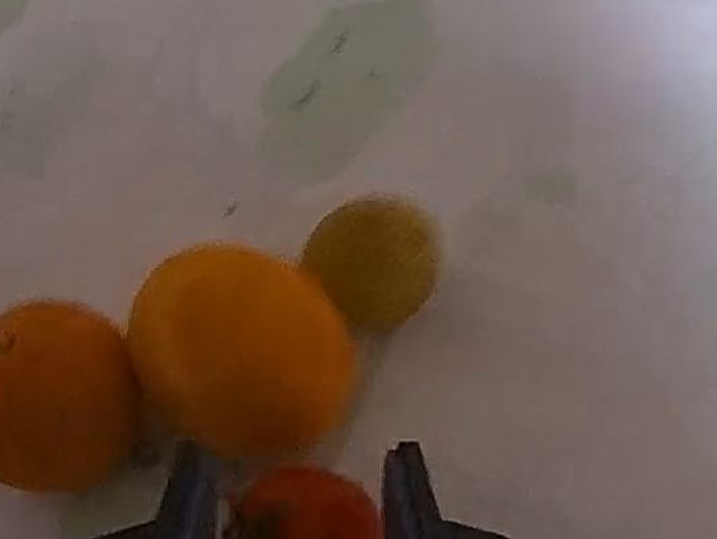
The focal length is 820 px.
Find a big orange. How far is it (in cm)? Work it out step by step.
Location: (242, 348)
Edges: (139, 290), (346, 413)
Span in pixels = √((346 − 139)² + (413 − 290)²) = 241 px
Real span ≈ 4.4 cm
Distance from the camera = focal length × real span ÷ span in pixels = 820 × 4.4 ÷ 241 = 15.0 cm
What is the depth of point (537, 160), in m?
0.19
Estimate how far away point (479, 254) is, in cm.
17.5
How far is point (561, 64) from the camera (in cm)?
20.3
